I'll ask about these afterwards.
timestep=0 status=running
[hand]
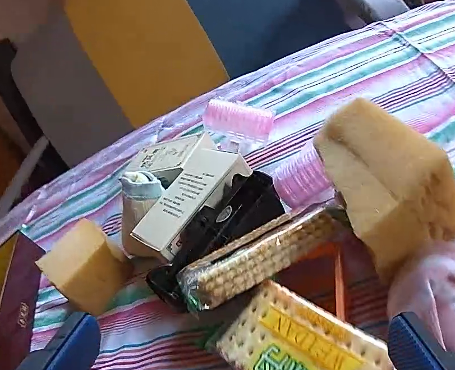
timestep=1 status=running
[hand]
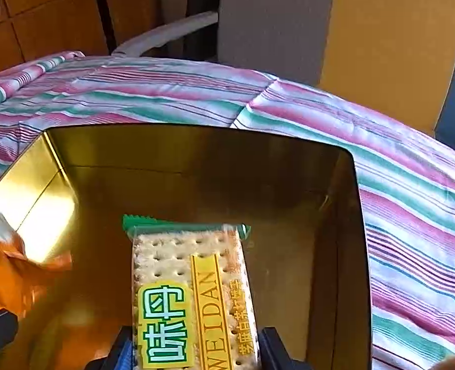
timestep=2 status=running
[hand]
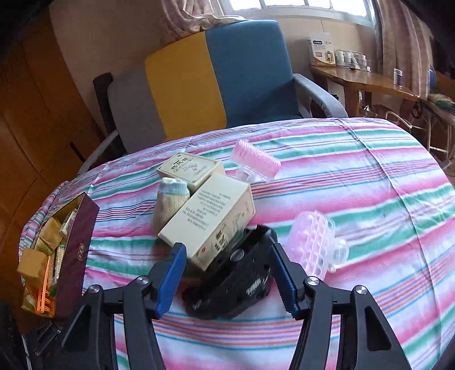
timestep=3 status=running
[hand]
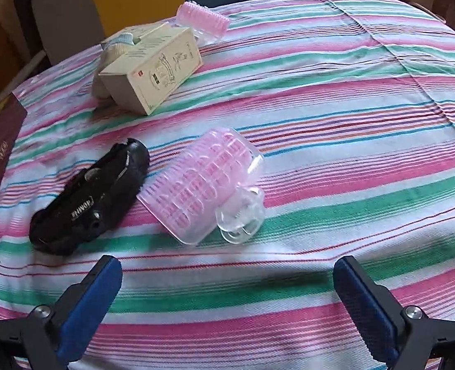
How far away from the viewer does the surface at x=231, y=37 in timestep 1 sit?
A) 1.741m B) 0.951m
B)
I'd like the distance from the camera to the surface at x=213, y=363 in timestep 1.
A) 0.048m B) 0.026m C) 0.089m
C)
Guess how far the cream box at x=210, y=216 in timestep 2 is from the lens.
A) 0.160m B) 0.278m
A)
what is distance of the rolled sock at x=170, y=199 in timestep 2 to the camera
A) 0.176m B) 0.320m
A)
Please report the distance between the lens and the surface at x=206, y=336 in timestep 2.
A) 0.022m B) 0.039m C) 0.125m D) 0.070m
C)
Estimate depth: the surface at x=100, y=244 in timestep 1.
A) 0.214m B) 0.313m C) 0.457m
A)
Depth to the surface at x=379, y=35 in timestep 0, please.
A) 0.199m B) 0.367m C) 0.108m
B)
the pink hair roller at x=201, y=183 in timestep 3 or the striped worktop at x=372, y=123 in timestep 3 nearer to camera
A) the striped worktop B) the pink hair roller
B)
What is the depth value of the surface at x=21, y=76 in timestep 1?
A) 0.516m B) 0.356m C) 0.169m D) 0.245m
A)
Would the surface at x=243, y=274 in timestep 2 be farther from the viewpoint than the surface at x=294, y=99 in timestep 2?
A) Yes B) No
B)
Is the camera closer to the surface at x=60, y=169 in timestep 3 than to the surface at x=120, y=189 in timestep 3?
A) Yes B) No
B)
